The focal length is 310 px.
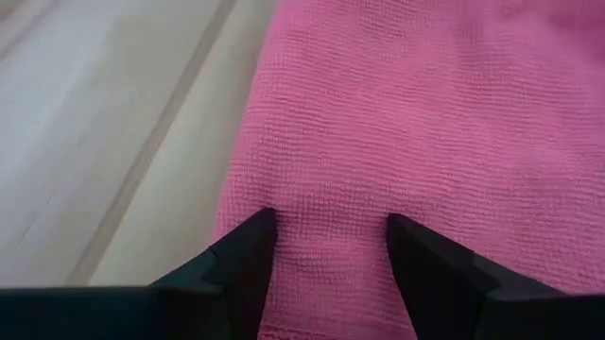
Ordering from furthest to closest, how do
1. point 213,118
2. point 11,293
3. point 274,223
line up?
point 213,118 → point 274,223 → point 11,293

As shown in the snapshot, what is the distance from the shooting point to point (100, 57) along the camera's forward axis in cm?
12.6

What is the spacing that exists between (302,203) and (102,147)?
7.9 centimetres

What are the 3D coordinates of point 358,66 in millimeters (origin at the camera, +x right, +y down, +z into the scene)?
(23, -44, 126)

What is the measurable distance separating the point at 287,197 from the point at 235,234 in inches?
1.18

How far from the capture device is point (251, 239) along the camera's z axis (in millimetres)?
80

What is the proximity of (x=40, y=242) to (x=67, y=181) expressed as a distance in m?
0.022

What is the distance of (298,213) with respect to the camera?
10.8 cm

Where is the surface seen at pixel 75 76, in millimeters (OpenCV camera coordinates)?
(-93, -39, 123)

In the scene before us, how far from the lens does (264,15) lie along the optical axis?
142mm

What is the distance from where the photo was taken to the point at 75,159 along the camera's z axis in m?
0.113

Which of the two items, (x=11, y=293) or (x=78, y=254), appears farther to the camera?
(x=78, y=254)

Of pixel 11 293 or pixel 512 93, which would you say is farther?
pixel 512 93

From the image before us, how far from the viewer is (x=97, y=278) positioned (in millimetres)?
102

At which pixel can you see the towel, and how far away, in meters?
(406, 112), 0.123 meters

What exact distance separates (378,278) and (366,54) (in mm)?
89

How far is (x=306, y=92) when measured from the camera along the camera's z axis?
0.118m

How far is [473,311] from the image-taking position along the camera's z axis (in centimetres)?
6.1
